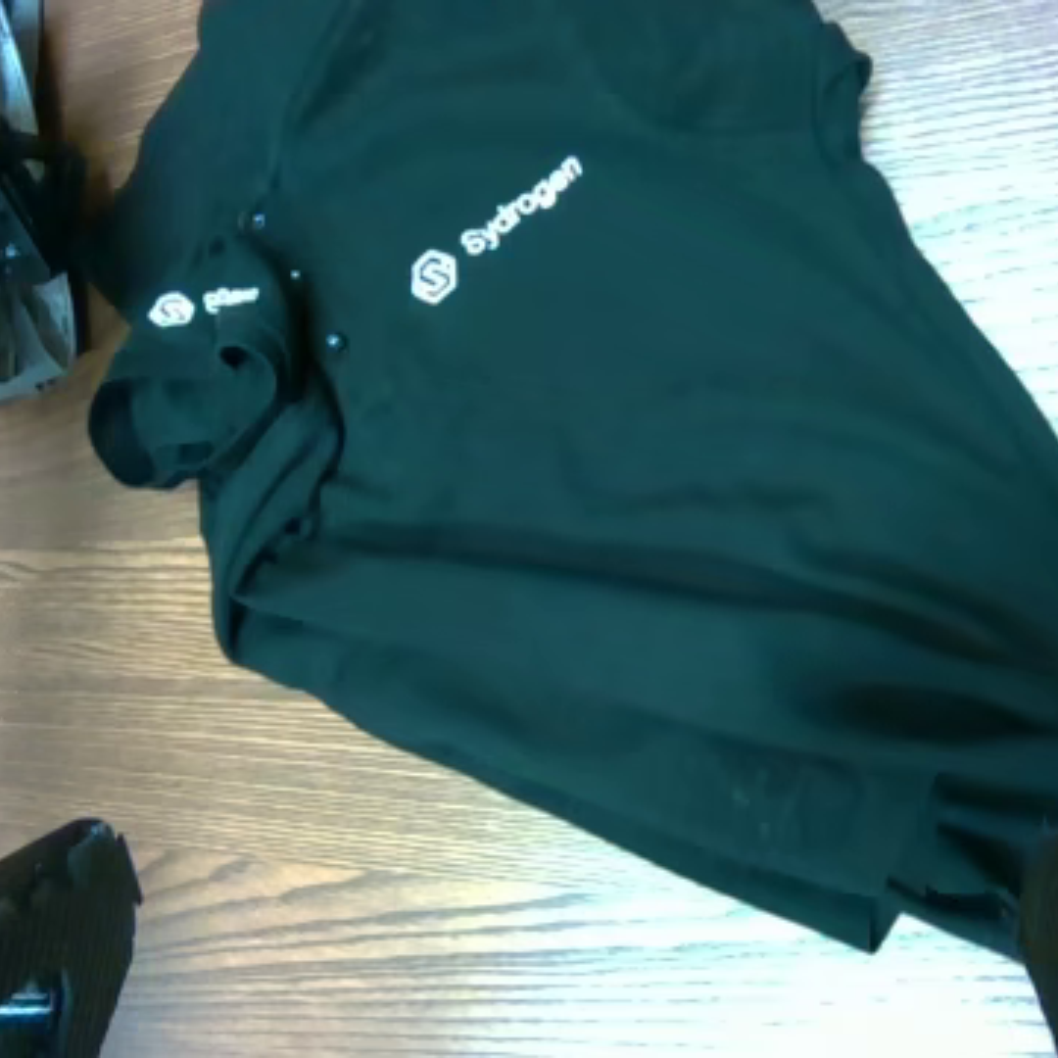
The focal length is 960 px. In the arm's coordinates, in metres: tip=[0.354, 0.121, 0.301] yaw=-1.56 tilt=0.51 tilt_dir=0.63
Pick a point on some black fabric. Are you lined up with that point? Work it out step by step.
Black fabric: pixel (665, 533)
Where the gripper would land: (810, 599)
Gap right in the image ≈ -0.060 m
Gap up in the image ≈ 0.026 m
Image right, in the arm's axes = (cos(yaw), sin(yaw)) = (cos(-1.56), sin(-1.56)) = (0.011, -1.000)
Image up, in the arm's axes = (-sin(yaw), cos(yaw)) = (1.000, 0.011)
Move = gap right · image right + gap up · image up = -0.060 · (0.011, -1.000) + 0.026 · (1.000, 0.011) = (0.025, 0.060) m
Goal = tip + move = (0.354, 0.121) + (0.025, 0.060) = (0.379, 0.181) m
Distance to move = √(0.025² + 0.060²) = 0.065 m
Lined up (within 0.02 m)? 0.065 ≥ 0.02, so no
